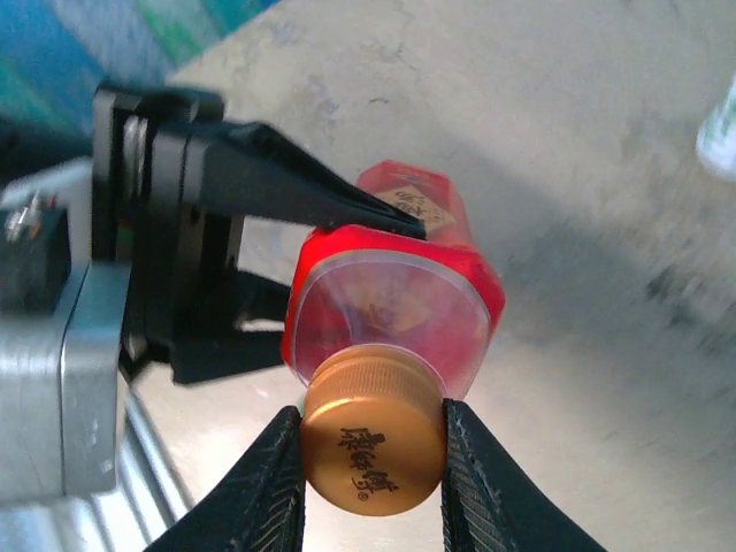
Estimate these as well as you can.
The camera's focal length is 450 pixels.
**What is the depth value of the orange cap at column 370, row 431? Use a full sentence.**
The range from the camera to the orange cap at column 370, row 431 is 7.8 cm.

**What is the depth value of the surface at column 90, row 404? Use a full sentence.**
The range from the camera to the surface at column 90, row 404 is 8.5 cm.

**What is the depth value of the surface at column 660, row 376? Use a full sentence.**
The range from the camera to the surface at column 660, row 376 is 32.3 cm.

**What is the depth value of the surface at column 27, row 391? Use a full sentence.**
The range from the camera to the surface at column 27, row 391 is 8.0 cm.

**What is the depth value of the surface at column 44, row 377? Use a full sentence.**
The range from the camera to the surface at column 44, row 377 is 8.0 cm.

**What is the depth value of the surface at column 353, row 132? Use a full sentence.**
The range from the camera to the surface at column 353, row 132 is 48.4 cm.

